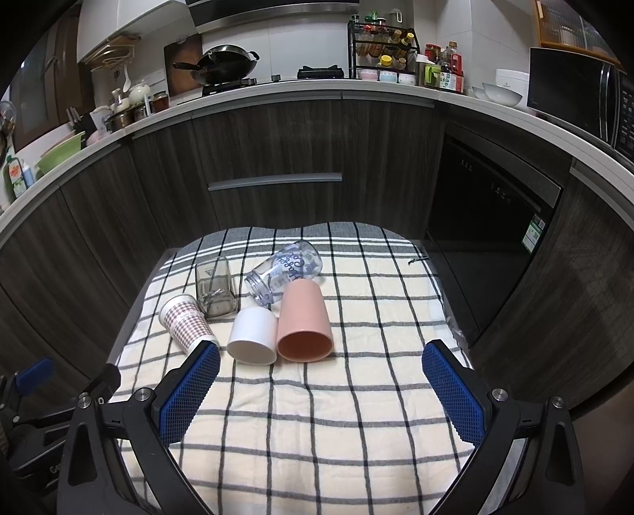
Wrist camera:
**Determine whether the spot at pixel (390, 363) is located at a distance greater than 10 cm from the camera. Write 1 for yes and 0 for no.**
1

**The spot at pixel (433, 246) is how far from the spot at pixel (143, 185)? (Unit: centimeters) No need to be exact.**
about 142 cm

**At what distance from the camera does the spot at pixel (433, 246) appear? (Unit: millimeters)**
about 1010 mm

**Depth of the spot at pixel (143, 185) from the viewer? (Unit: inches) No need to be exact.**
about 36 in

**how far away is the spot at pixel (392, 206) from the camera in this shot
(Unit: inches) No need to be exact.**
about 41 in

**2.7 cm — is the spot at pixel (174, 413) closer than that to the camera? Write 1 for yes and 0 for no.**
0

